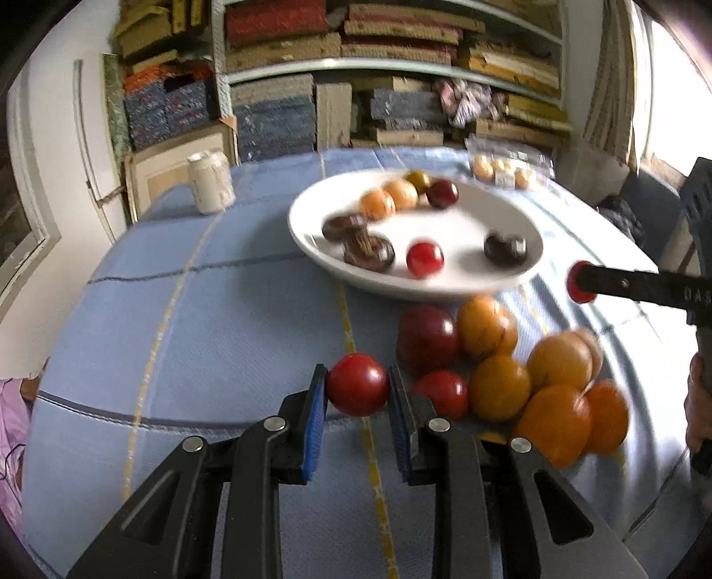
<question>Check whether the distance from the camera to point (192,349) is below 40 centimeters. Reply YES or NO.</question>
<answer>YES</answer>
